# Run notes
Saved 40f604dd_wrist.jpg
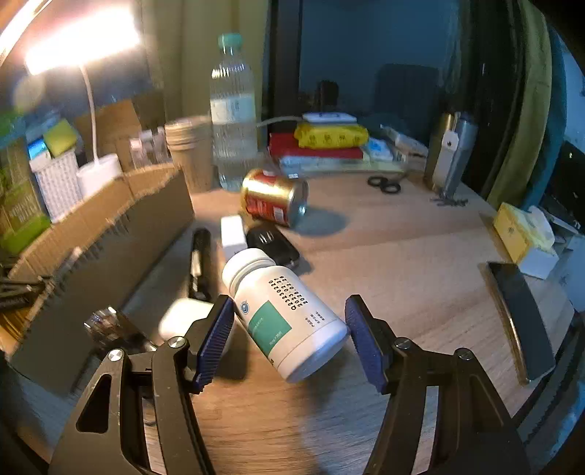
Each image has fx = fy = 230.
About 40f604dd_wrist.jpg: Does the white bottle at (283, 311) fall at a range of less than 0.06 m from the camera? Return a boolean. false
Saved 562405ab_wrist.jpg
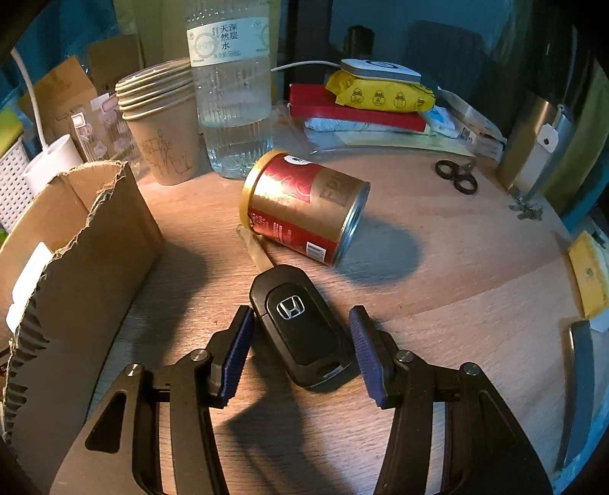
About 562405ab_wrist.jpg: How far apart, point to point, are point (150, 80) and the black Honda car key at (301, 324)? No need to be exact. 0.19 m
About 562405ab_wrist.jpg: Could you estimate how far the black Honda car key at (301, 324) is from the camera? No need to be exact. 0.11 m
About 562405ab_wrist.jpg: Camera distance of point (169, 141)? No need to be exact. 0.16 m
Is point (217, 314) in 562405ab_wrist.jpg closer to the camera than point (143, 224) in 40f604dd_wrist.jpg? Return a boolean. true
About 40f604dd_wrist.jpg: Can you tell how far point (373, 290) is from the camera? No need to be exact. 0.19 m
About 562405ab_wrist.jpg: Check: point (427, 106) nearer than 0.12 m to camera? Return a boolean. false
